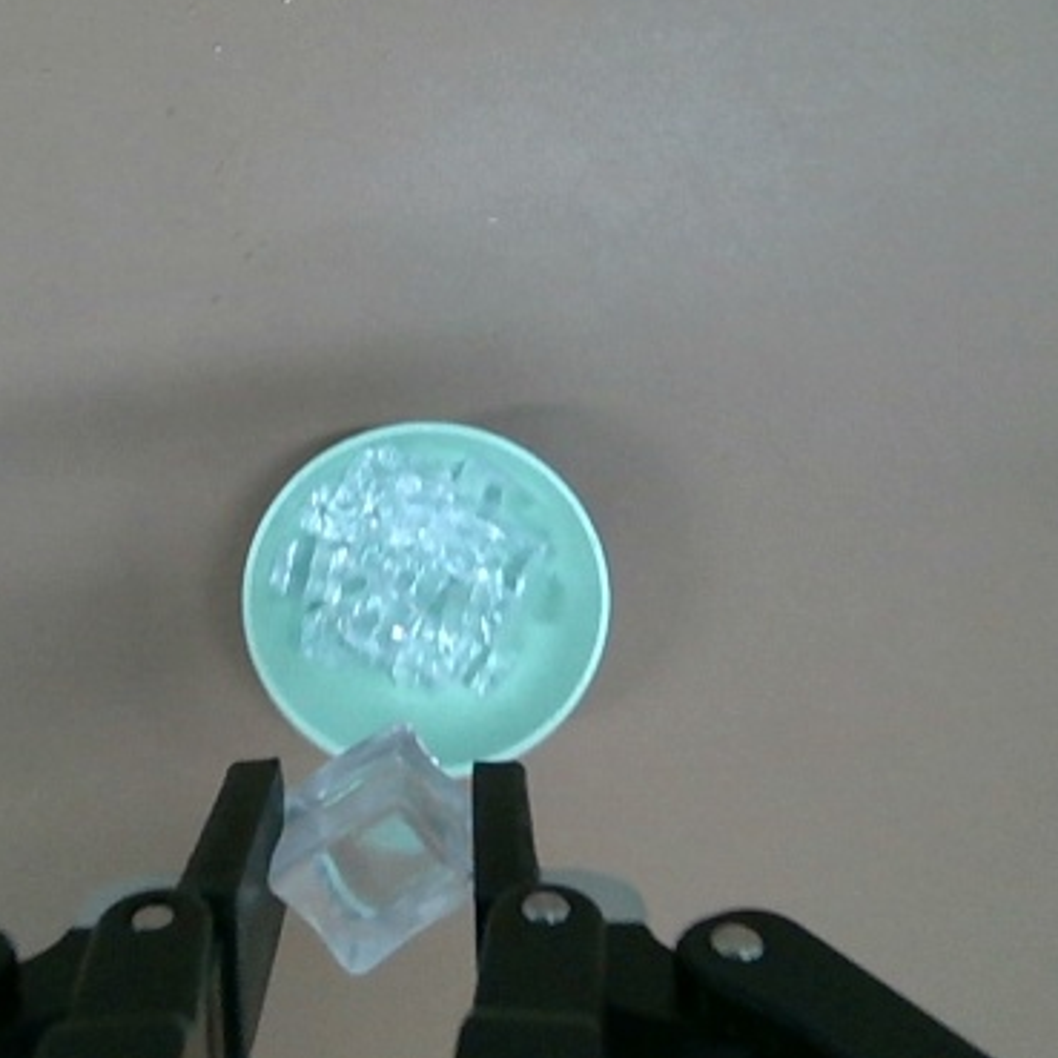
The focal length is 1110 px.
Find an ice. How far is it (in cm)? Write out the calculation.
Position in the image: (374, 850)
Opposite edges: (319, 773), (435, 922)
Size in pixels = √((435 − 319)² + (922 − 773)²) = 189 px
Physical size ≈ 2.8 cm
Depth = focal length × physical size / size in pixels = 1110 × 2.8 / 189 = 16.4 cm
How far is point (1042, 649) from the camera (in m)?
0.466
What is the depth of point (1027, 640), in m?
0.466
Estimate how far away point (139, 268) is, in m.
0.441
